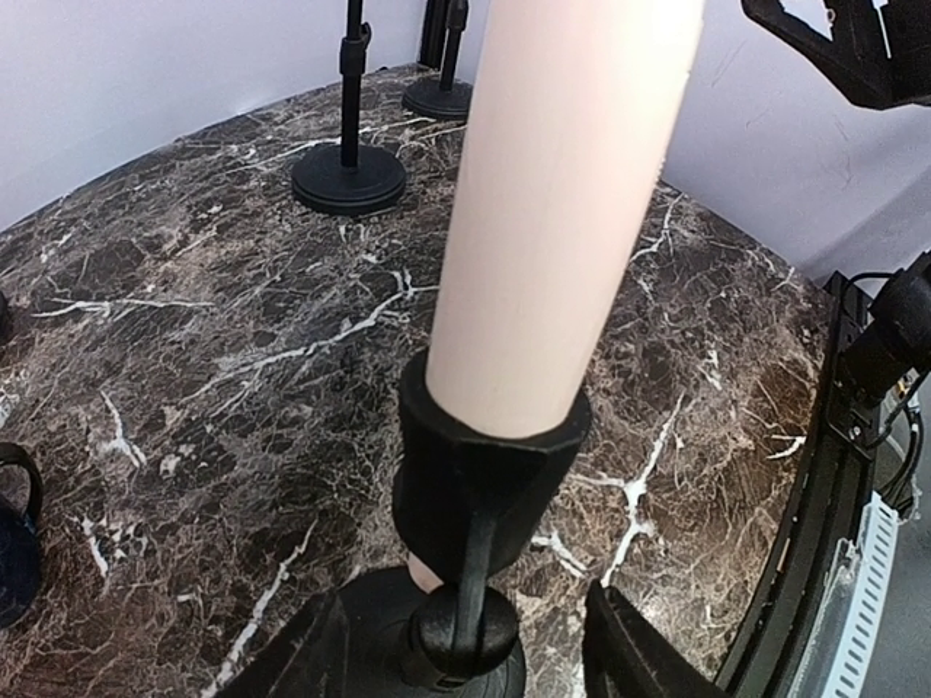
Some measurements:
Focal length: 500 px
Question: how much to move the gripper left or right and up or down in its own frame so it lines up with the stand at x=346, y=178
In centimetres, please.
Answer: left 10.3 cm; up 5.6 cm

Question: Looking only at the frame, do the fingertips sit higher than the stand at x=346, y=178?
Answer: no

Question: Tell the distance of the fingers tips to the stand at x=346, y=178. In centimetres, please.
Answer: 41.7 cm

